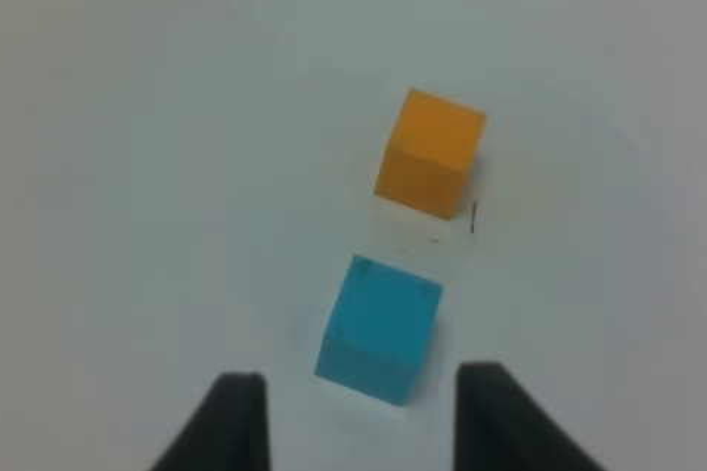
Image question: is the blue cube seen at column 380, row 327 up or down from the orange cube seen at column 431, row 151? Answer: down
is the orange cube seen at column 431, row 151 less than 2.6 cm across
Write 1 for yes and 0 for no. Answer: 0
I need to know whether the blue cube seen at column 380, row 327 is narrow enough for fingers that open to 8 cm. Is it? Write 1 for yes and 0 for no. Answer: 1
